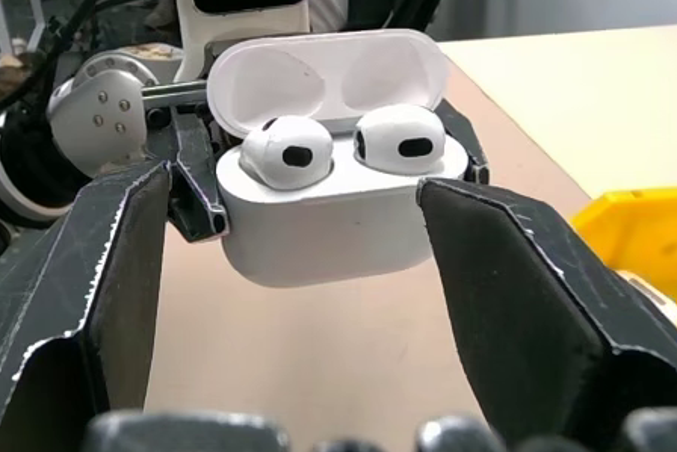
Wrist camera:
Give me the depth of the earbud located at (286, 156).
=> 11.8 cm.
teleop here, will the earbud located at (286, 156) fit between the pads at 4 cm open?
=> Yes.
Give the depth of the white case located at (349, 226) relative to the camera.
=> 12.6 cm.
